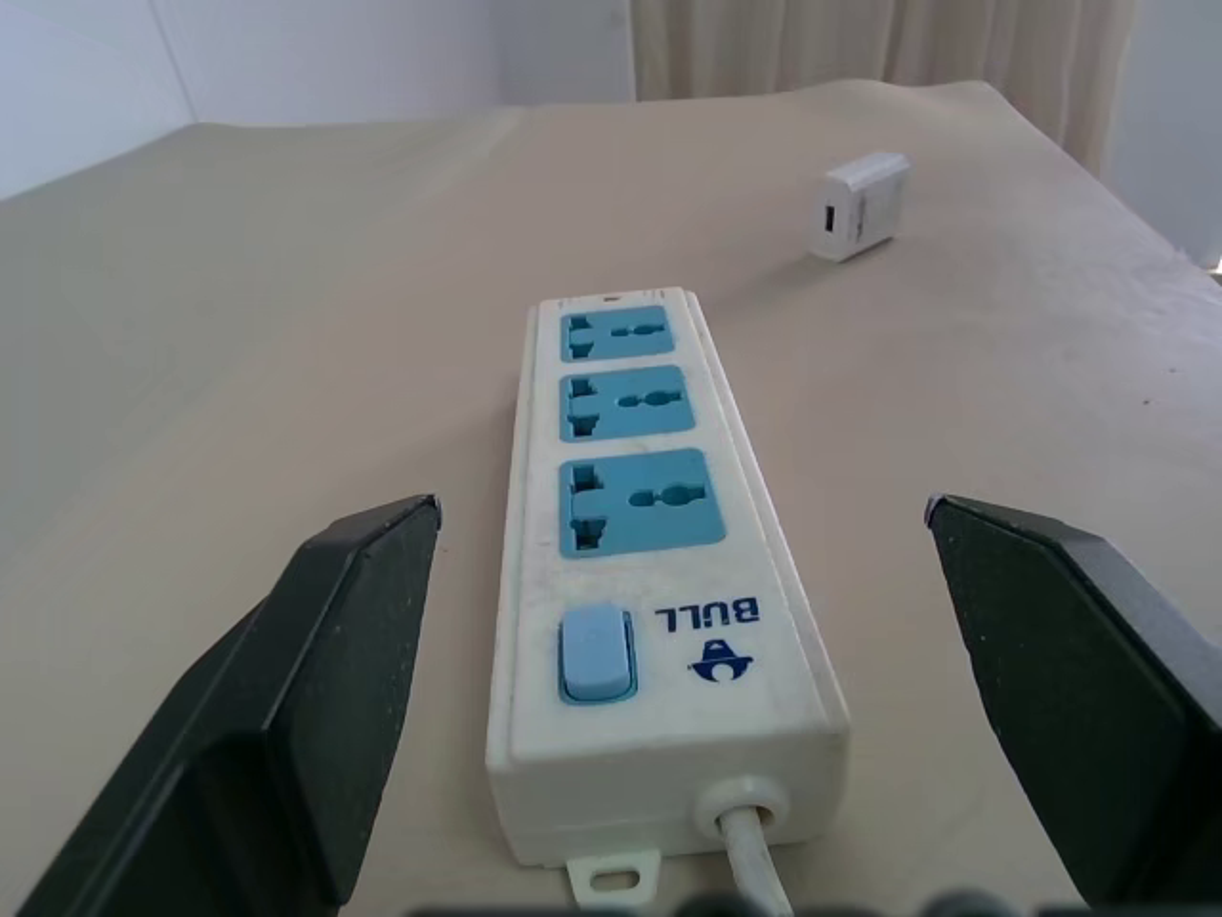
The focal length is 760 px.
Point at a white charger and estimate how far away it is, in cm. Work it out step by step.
Location: (854, 203)
Endpoints: (846, 258), (869, 156)
Apparent size = √((869 - 846)² + (258 - 156)²) = 105 px
Physical size ≈ 4.6 cm
Distance from the camera = focal length × physical size / apparent size = 760 × 4.6 / 105 = 33.3 cm
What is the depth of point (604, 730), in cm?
11.1
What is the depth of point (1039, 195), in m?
0.370
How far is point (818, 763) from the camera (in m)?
0.113
